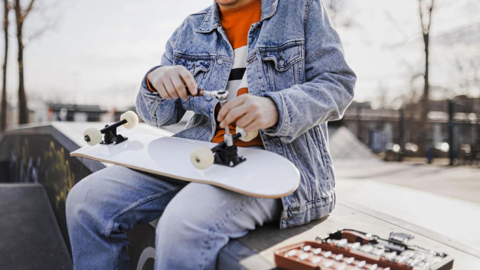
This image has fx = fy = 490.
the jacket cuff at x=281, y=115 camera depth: 1.14 metres.
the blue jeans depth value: 1.33 metres.
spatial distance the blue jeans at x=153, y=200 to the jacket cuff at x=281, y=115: 0.44 metres.
